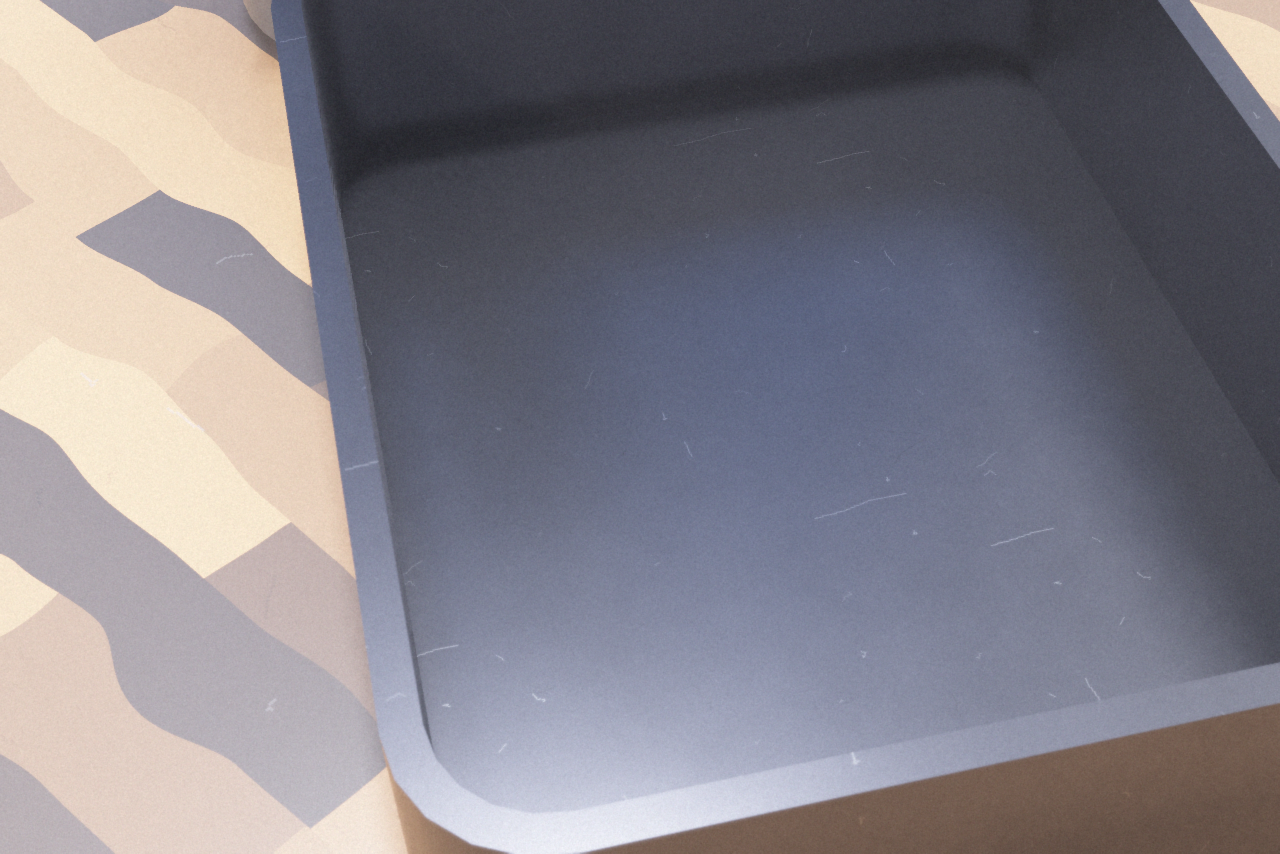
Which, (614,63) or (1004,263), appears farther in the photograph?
(614,63)

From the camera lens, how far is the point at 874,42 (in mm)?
535

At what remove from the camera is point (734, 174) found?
1.680 feet

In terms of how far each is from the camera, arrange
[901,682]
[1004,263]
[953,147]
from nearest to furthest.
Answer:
[901,682], [1004,263], [953,147]

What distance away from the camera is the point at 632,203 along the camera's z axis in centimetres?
50.4

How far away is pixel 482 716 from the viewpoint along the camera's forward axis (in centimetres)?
39.2

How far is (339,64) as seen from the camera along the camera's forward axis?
0.490 meters

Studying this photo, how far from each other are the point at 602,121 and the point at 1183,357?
0.183 metres

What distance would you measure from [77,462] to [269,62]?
167 mm

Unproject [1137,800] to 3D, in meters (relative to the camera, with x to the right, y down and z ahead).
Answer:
(0.092, 0.069, 0.327)

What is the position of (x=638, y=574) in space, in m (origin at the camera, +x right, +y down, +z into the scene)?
(0.000, 0.035, 0.417)

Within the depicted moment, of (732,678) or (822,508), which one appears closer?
(732,678)

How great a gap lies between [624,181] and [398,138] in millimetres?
69

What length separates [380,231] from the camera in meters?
0.498

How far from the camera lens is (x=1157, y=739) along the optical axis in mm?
310

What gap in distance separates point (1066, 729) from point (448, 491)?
0.591ft

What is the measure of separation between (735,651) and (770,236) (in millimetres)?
140

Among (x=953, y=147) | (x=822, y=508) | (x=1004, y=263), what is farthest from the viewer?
(x=953, y=147)

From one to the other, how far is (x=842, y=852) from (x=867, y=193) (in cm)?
24.0

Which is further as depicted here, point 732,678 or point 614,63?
point 614,63

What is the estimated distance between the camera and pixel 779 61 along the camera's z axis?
1.745 ft

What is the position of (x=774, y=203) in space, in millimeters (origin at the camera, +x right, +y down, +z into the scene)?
(38, -64, 503)

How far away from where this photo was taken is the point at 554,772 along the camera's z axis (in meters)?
0.382
